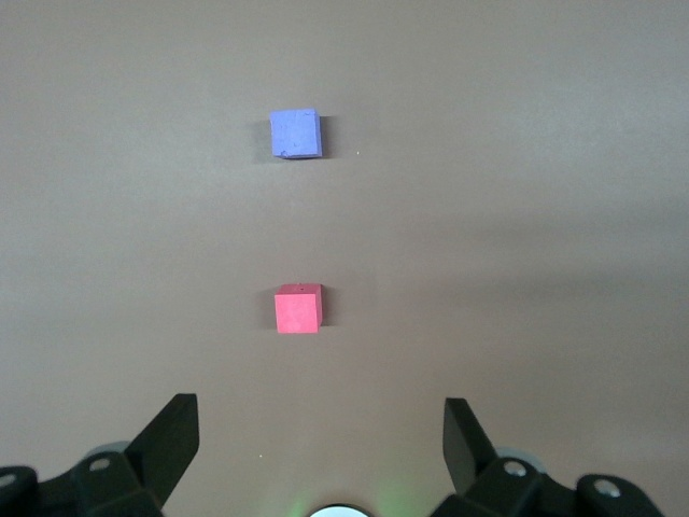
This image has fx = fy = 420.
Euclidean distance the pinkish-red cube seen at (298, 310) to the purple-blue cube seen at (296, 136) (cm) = 24
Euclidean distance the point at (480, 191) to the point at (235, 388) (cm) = 50
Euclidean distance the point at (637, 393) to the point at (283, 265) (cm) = 60
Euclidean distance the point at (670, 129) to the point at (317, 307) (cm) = 56
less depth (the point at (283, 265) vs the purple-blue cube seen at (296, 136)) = purple-blue cube seen at (296, 136)
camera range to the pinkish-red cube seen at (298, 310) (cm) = 60
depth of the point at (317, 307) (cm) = 61
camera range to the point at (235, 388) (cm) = 69
